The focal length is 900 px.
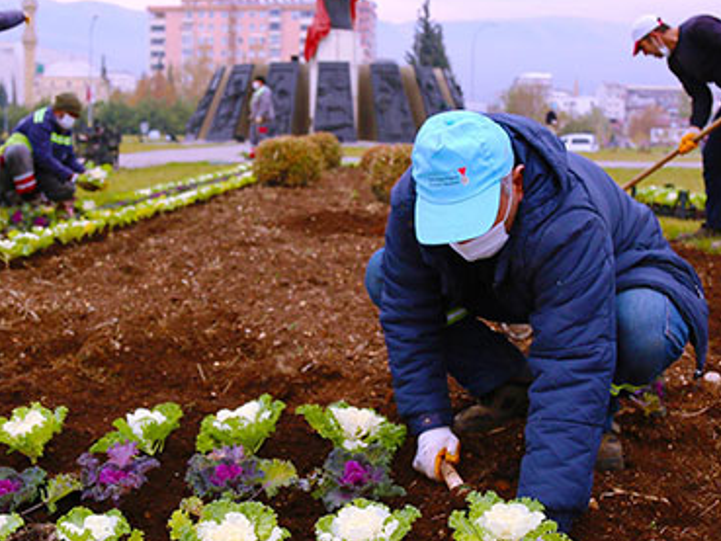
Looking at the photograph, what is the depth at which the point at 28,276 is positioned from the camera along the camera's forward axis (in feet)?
18.2

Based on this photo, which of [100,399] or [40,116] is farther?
[40,116]

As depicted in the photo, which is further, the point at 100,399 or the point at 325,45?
the point at 325,45

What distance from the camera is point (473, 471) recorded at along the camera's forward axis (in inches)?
105

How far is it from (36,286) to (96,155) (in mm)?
10995

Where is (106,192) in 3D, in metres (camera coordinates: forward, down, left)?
(11.31, -0.95, 3.09)

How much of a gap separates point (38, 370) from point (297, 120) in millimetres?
23602

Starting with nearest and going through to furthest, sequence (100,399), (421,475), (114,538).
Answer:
(114,538) → (421,475) → (100,399)

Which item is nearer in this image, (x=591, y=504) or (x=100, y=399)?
(x=591, y=504)

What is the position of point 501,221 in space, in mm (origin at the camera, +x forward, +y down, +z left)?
(2138, -118, -338)

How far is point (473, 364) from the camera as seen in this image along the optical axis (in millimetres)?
2868

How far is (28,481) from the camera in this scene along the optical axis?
251 cm

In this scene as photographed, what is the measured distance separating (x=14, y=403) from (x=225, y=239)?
11.2 feet

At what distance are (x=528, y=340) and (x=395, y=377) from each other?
1.43 m

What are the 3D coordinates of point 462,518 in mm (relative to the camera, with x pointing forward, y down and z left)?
(1958, 546, -224)

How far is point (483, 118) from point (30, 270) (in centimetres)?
423

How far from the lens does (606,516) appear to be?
2354mm

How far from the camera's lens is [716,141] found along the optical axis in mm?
6570

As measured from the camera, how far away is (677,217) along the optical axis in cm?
839

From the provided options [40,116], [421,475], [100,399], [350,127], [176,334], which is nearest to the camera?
[421,475]

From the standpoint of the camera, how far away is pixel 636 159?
25355mm

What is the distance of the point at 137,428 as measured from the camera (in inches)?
107

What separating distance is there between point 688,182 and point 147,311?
38.2 ft
